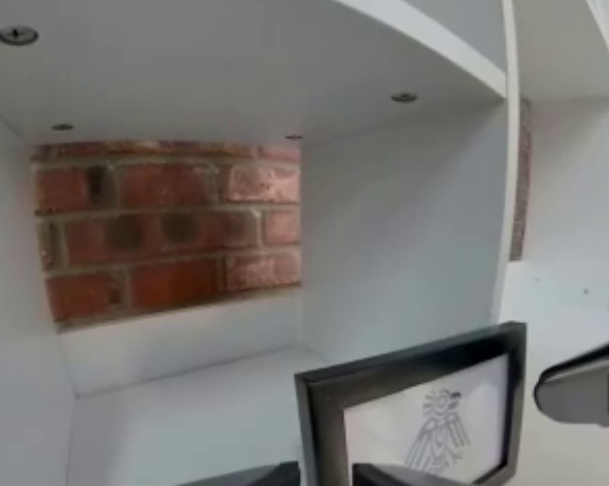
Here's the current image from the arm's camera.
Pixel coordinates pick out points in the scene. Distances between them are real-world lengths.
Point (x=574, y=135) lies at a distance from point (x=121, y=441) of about 99.4 cm.
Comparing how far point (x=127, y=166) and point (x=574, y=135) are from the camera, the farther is point (x=574, y=135).
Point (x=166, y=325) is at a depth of 28.9 cm.
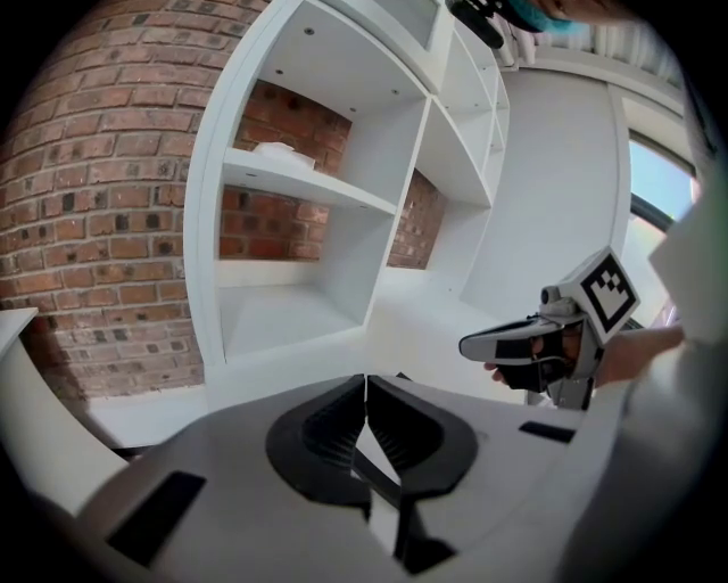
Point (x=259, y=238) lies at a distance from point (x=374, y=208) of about 33.9 cm.
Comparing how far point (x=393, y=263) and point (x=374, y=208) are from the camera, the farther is point (x=393, y=263).
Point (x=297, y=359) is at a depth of 24.4 cm.
